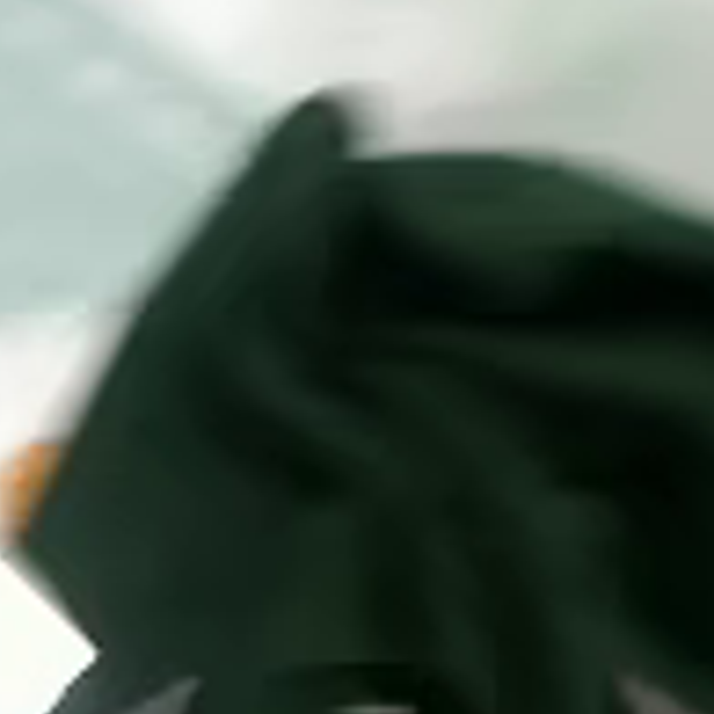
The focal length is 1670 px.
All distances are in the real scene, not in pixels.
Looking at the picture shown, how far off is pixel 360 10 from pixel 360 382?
0.332 feet

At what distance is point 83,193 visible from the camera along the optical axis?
0.513m

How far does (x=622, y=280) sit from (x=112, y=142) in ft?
0.601

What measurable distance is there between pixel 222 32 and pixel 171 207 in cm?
5.3

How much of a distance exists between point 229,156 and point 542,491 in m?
0.143

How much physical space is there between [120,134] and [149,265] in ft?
0.137

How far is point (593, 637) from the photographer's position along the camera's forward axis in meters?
0.387

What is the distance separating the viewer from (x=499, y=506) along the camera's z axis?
0.401 metres

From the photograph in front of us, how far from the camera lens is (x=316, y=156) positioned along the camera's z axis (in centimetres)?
43.6

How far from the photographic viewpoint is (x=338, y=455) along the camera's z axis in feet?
1.380

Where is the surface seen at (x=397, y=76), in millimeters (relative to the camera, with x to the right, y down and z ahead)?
(11, -73, 439)

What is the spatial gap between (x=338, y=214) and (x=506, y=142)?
46mm

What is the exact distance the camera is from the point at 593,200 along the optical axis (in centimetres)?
39.5

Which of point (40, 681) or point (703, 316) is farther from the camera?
point (40, 681)

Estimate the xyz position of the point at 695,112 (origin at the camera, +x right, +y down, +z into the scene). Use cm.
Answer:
(7.8, -5.6, 38.5)

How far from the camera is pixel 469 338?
1.339ft

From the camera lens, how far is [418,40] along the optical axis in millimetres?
434

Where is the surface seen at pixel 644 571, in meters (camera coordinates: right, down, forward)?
(0.068, 0.051, 0.390)

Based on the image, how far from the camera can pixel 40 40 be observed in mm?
524
